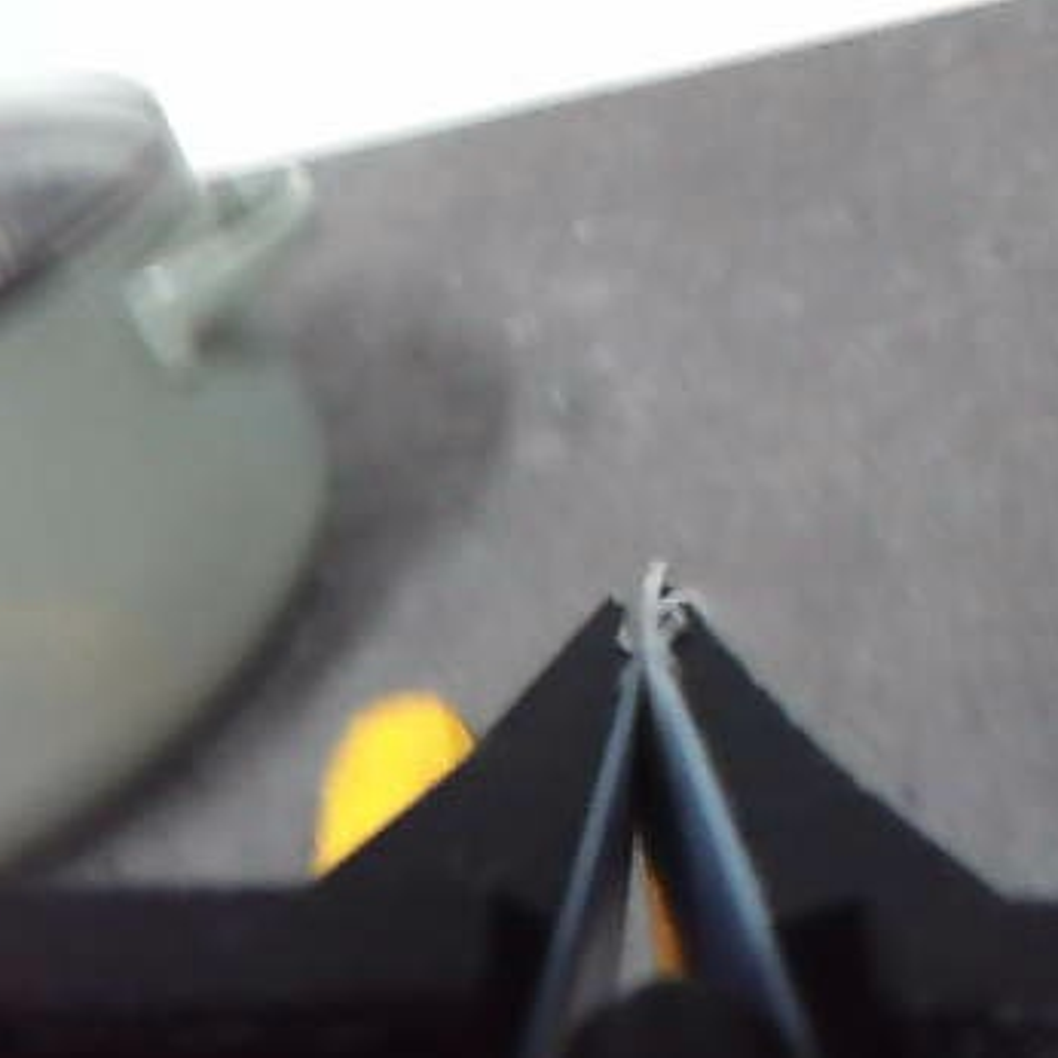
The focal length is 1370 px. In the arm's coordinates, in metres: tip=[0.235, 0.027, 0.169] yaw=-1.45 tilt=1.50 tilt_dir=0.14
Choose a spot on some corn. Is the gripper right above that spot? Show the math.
Corn: pixel (386, 772)
Where the gripper would land: below the image
Error right in the image ≈ -0.091 m
Error up in the image ≈ 0.138 m
Image right, in the arm's axes = (cos(yaw), sin(yaw)) = (cos(-1.45), sin(-1.45)) = (0.121, -0.993)
Image up, in the arm's axes = (-sin(yaw), cos(yaw)) = (0.993, 0.121)
Move = error right × image right + error up × image up = -0.091 × (0.121, -0.993) + 0.138 × (0.993, 0.121) = (0.126, 0.107) m
Target = tip + move = (0.235, 0.027) + (0.126, 0.107) = (0.361, 0.134) m
Distance to move = √(0.126² + 0.107²) = 0.165 m
Lined up (within 0.02 m)? 0.165 ≥ 0.02, so no
